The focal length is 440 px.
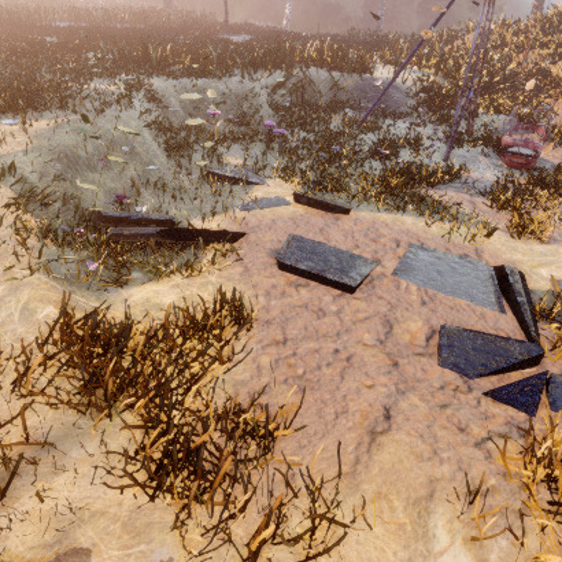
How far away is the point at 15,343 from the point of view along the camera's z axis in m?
4.96

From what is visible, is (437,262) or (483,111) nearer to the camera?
(437,262)

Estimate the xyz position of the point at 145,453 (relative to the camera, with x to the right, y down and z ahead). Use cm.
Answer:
(-100, 130, 361)

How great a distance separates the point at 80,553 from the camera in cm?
322

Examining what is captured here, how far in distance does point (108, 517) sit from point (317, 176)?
777 cm

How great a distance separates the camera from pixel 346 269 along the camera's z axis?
662 centimetres

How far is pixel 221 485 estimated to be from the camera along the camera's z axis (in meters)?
3.72

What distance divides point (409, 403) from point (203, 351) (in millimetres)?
2154

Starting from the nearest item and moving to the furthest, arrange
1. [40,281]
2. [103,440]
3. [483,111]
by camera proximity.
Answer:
[103,440] < [40,281] < [483,111]

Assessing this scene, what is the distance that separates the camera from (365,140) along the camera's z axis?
12.8 m

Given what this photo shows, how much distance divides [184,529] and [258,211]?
19.7ft

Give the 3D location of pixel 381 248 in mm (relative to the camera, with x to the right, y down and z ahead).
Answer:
(1755, -572, 7308)

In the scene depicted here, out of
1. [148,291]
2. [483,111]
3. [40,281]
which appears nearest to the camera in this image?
[40,281]

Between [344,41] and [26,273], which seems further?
[344,41]

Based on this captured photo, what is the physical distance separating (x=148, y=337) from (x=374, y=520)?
2.95 metres

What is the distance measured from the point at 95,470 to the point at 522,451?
11.2 ft

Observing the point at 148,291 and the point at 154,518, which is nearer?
the point at 154,518

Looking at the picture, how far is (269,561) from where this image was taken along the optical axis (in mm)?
2993

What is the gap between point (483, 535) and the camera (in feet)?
9.57

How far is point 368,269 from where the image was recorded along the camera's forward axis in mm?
6671

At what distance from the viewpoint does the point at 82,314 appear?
224 inches

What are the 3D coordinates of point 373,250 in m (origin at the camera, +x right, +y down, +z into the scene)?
(1.60, -0.54, 7.27)

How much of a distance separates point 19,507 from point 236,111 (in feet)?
41.5
